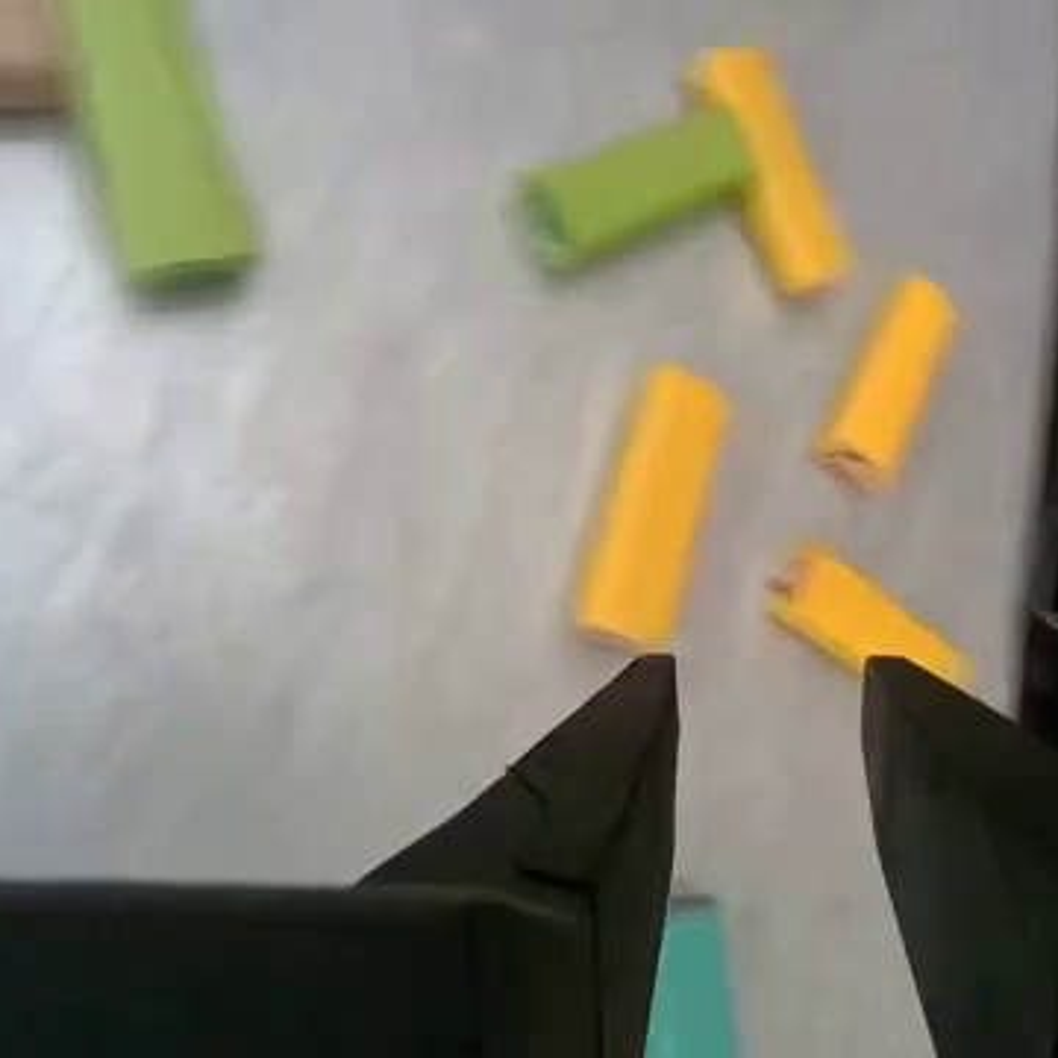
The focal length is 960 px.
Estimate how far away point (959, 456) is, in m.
0.35
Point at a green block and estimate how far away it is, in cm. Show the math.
Pixel: (186, 236)
Edge pixels: (92, 154), (216, 117)
Size in the image = √((216 - 92)² + (154 - 117)²) = 129 px
Physical size ≈ 2.5 cm
Depth = focal length × physical size / size in the image = 960 × 2.5 / 129 = 18.6 cm
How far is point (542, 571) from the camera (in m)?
0.24
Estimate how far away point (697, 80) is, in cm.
28.3
